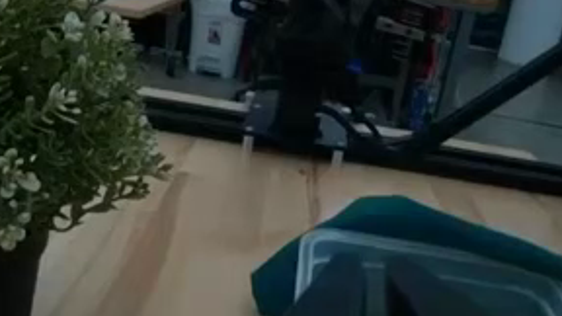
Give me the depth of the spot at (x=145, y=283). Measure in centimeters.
43.5
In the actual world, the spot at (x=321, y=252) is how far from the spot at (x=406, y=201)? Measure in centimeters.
7.0
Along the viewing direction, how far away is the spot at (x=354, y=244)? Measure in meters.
0.405
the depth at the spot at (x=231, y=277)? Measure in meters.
0.460
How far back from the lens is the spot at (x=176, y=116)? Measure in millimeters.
791
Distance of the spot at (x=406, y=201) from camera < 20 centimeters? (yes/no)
no
